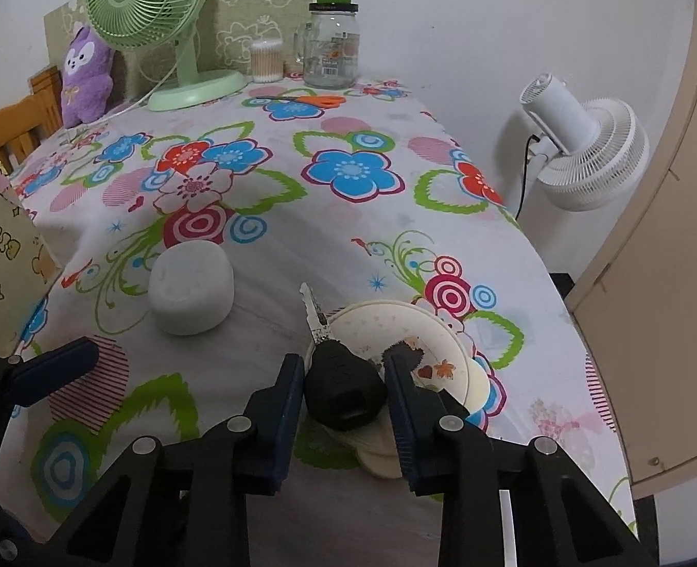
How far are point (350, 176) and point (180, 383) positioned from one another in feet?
0.630

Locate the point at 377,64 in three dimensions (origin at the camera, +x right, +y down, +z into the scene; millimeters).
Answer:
(58, -421, 503)

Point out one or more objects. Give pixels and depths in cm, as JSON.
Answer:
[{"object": "cream plate", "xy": [411, 330], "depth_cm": 14.4}, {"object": "white case", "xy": [191, 290], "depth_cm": 13.5}, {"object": "car key", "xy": [344, 389], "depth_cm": 10.9}]

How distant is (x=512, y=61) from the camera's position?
0.483 metres

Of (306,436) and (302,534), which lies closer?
(302,534)

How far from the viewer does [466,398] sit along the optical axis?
0.403 ft

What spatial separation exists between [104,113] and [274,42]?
13.60 inches

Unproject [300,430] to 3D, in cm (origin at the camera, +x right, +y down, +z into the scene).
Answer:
(-1.9, 6.0, 11.9)

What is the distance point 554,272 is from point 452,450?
1252 millimetres

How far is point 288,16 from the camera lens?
1.352 feet

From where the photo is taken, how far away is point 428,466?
6.7cm

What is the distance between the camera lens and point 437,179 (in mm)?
249

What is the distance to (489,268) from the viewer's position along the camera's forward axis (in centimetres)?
18.6

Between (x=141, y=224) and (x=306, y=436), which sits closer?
(x=306, y=436)

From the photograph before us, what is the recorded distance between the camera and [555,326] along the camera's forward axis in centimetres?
16.0

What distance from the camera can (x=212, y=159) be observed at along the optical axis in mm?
254

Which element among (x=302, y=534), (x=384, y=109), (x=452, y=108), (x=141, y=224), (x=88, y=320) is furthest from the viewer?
(x=452, y=108)

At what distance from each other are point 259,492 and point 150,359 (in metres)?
0.100
